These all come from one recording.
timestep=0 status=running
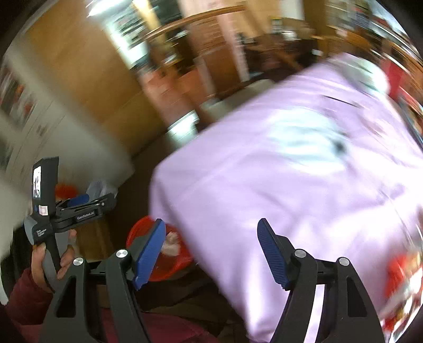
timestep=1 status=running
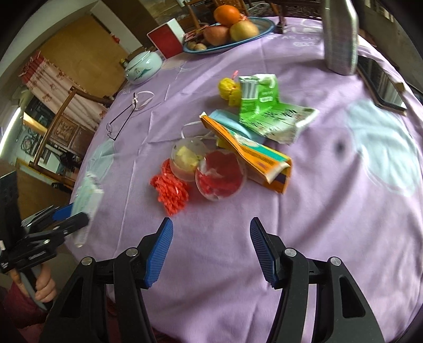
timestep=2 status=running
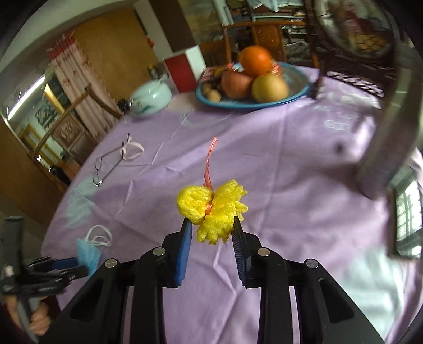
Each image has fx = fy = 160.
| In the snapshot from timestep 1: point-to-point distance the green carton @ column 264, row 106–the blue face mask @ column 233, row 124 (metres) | 0.061 |
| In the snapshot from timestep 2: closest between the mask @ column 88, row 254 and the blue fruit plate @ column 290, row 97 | mask |
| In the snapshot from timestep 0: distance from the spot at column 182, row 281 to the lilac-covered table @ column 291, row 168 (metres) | 0.967 |
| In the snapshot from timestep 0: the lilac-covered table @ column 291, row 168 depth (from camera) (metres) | 0.244 |
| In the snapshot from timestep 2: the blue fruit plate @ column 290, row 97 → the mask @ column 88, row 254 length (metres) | 0.485 |
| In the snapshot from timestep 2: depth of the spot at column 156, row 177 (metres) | 0.278 |
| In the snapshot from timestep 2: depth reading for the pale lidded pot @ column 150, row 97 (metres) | 0.396 |
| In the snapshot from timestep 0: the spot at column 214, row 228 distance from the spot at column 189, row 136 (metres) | 1.311 |
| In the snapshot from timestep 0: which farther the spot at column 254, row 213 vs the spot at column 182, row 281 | spot at column 182, row 281 |
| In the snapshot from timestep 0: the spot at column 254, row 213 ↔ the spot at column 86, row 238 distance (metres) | 1.185 |
